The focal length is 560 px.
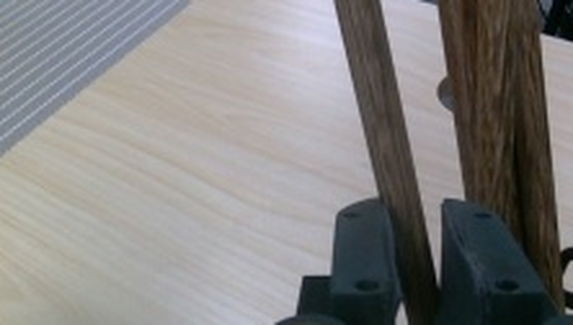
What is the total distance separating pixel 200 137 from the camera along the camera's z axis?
374mm

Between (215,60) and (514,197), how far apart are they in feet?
1.132

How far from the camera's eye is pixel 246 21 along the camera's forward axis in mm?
456

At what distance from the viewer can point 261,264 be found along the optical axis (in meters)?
0.302

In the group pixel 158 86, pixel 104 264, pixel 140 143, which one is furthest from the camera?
pixel 158 86

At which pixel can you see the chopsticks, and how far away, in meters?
(509, 96), 0.100 meters

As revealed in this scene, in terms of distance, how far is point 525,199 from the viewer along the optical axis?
0.105m

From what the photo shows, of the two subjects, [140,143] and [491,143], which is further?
[140,143]

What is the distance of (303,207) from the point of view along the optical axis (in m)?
0.323

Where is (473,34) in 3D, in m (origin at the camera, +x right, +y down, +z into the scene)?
(0.034, -0.023, 0.101)

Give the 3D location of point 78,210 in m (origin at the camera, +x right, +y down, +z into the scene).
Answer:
(-0.120, 0.029, 0.346)

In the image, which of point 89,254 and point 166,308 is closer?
point 166,308

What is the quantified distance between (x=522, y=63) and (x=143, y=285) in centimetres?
24.9

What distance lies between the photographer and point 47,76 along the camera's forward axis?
1.441 feet

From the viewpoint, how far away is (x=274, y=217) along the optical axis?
1.053ft

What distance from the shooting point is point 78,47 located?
45.9 centimetres

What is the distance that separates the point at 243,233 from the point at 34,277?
0.372ft

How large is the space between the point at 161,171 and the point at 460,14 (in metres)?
0.281
